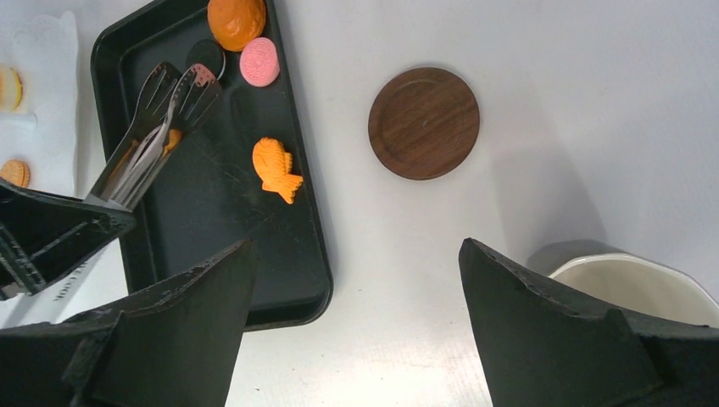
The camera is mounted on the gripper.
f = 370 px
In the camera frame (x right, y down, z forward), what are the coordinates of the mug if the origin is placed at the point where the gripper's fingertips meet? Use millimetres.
(181, 36, 88)
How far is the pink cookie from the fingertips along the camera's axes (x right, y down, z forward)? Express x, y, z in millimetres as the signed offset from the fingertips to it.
(-95, -149, 191)
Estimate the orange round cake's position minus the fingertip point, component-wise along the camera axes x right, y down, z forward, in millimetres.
(-113, -184, 182)
